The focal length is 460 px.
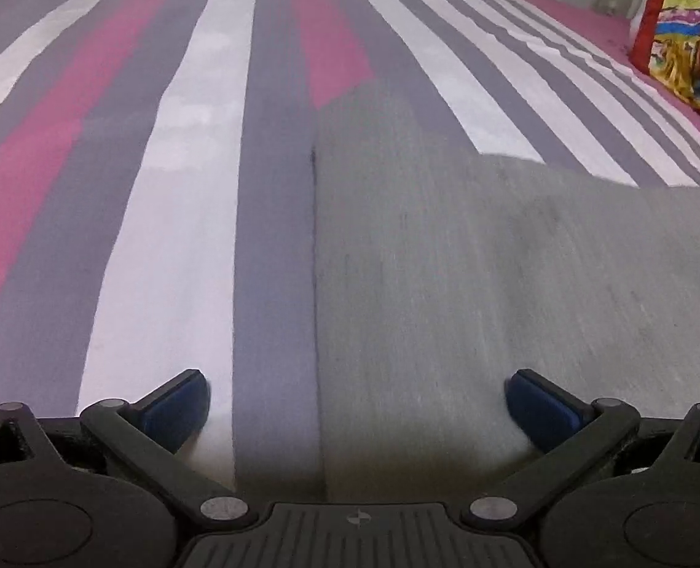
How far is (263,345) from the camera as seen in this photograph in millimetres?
163

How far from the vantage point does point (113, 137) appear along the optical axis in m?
0.23

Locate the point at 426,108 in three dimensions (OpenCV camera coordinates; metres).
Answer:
(0.055, -0.125, 0.310)

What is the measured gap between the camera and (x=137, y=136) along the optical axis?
239 mm

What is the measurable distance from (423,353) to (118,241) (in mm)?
137

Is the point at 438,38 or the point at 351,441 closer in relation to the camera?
the point at 351,441

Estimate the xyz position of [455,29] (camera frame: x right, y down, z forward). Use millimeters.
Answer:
(131, -320, 505)

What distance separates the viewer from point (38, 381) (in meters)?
0.13

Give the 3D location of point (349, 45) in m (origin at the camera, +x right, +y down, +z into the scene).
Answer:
(-0.001, -0.220, 0.384)

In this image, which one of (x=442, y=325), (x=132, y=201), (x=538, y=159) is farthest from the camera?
(x=538, y=159)

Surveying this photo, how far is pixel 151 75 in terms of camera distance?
0.29 metres

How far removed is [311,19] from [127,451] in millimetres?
464

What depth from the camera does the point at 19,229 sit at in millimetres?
177

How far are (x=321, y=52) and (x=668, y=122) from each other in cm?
45.1

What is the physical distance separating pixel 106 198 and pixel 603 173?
1.091ft

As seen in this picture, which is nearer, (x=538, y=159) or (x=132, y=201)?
(x=132, y=201)

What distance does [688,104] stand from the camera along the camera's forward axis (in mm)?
606

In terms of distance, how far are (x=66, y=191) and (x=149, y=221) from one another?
0.186 feet

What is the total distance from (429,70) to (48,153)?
1.018 ft

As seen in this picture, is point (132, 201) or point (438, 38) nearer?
point (132, 201)

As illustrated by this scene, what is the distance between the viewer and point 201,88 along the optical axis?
11.31 inches

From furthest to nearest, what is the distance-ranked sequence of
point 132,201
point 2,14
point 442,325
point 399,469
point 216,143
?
point 2,14 → point 216,143 → point 132,201 → point 442,325 → point 399,469

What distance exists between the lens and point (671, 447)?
0.07m
